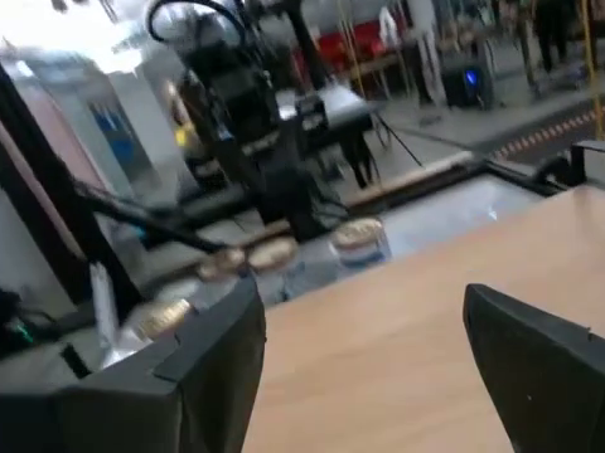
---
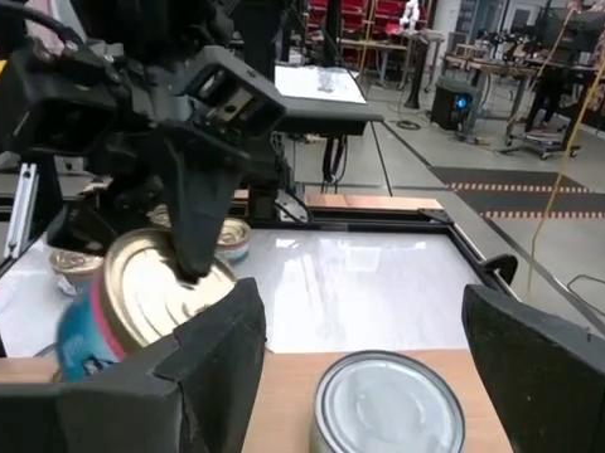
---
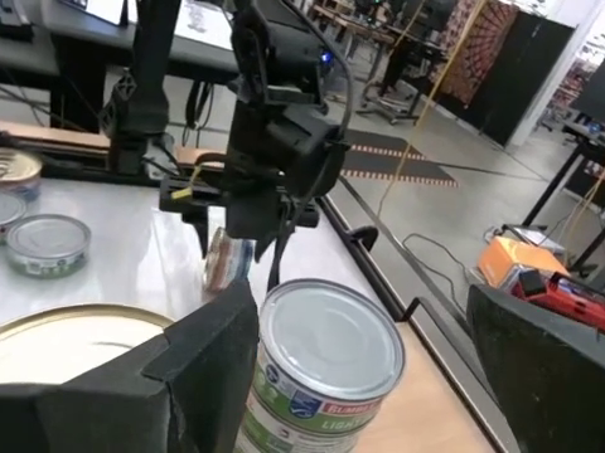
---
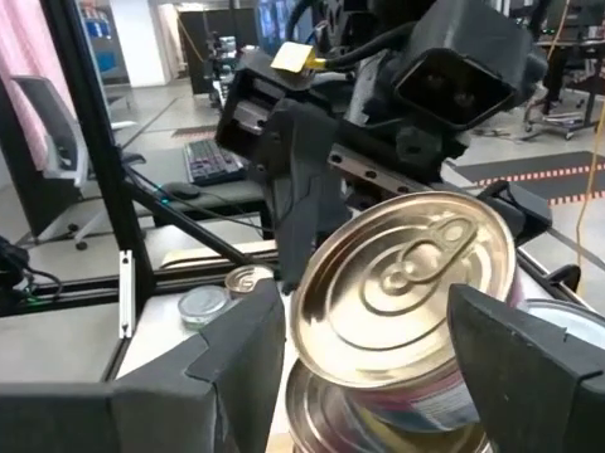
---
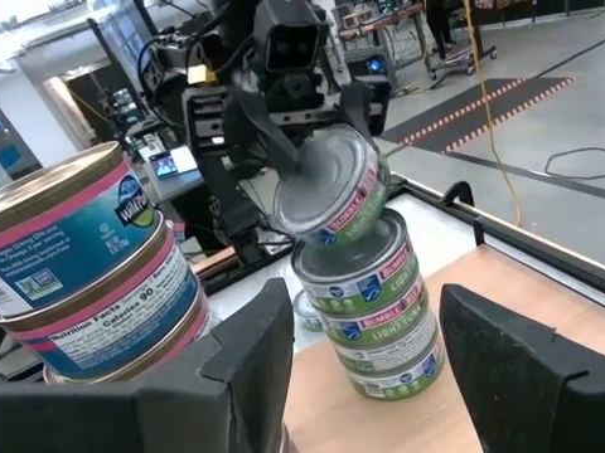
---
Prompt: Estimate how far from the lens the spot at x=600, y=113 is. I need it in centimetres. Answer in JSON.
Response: {"answer_cm": 269.9}

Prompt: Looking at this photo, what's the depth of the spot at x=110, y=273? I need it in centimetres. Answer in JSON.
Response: {"answer_cm": 17.5}

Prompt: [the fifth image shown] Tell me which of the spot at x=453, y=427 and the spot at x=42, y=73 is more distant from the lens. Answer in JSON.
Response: {"answer": "spot at x=42, y=73"}

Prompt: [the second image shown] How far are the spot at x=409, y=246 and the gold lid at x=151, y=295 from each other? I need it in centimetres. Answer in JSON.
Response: {"answer_cm": 64.4}

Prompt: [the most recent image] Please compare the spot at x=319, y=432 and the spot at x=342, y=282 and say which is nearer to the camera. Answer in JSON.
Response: {"answer": "spot at x=342, y=282"}

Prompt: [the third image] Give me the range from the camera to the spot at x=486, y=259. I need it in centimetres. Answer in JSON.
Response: {"answer_cm": 268.9}

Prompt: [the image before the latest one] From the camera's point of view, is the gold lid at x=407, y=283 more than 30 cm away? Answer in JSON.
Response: {"answer": false}

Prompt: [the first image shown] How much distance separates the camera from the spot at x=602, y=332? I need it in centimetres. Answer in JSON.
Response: {"answer_cm": 17.1}

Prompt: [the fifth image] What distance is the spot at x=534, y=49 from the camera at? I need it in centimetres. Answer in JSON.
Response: {"answer_cm": 455.1}

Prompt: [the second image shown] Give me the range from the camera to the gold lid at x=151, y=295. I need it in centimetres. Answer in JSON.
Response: {"answer_cm": 18.8}

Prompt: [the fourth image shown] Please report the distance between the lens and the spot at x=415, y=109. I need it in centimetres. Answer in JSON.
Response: {"answer_cm": 19.9}

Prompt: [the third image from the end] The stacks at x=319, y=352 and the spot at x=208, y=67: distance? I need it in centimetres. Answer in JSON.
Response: {"answer_cm": 98.6}

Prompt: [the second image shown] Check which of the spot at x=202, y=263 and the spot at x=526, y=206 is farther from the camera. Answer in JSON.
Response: {"answer": "spot at x=526, y=206"}

